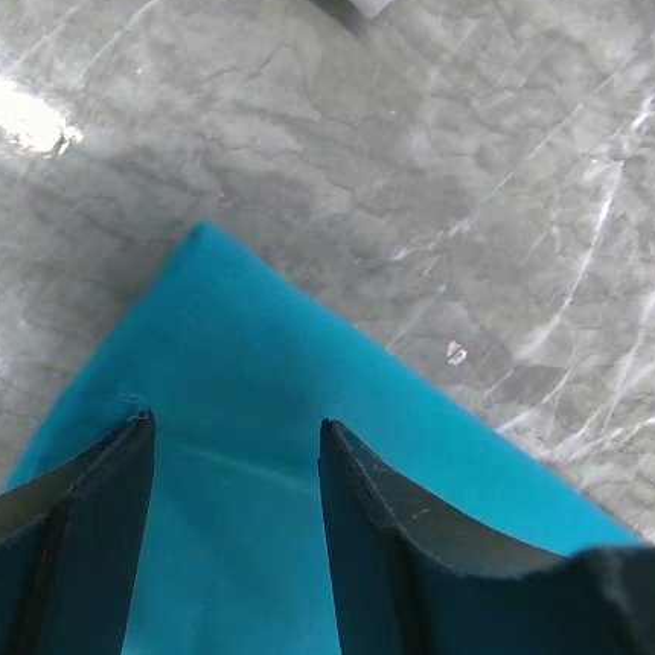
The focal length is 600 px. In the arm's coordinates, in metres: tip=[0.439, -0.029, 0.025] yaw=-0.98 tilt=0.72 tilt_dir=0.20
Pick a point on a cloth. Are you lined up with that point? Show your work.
Cloth: pixel (238, 361)
Going straight down, the gripper lands at: (226, 419)
Offset right in the image ≈ 0.004 m
Offset up in the image ≈ 0.015 m
Image right, in the arm's axes = (cos(yaw), sin(yaw)) = (cos(-0.98), sin(-0.98)) = (0.557, -0.830)
Image up, in the arm's axes = (-sin(yaw), cos(yaw)) = (0.830, 0.557)
Move = offset right × image right + offset up × image up = 0.004 × (0.557, -0.830) + 0.015 × (0.830, 0.557) = (0.015, 0.005) m
New position = tip + move = (0.439, -0.029) + (0.015, 0.005) = (0.454, -0.024) m
Length of the move = √(0.015² + 0.005²) = 0.016 m
Lined up (within 0.02 m)? 0.016 < 0.02, so yes
